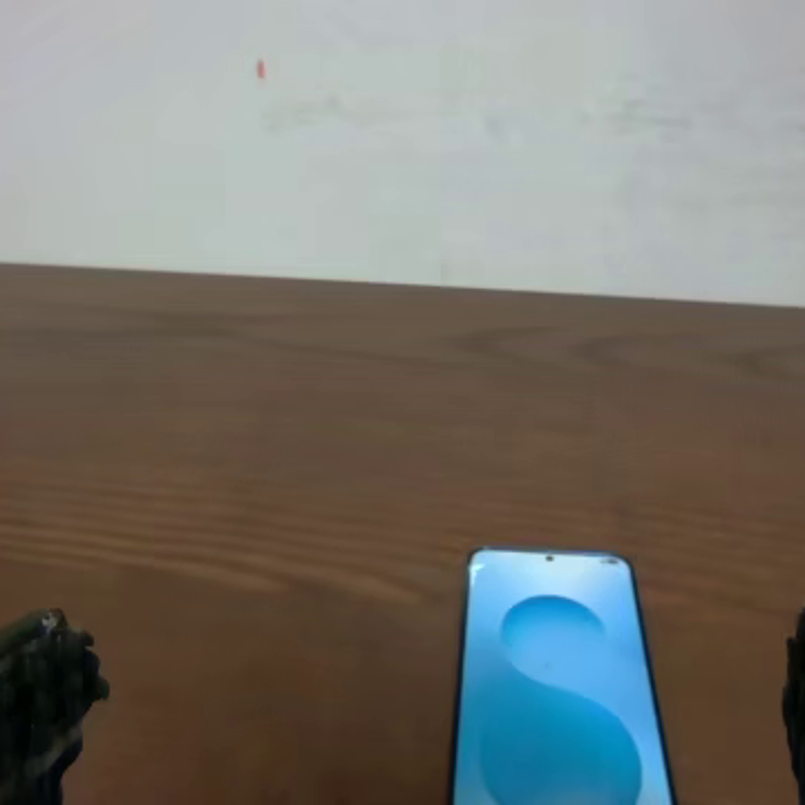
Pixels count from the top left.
In the gripper's frame, the phone sits relative to its pointing line, up or down, at 14.5 centimeters down.
Relative to the end effector, the phone falls on the right.
The gripper's remaining advance to be level with the phone is 12.0 centimeters.
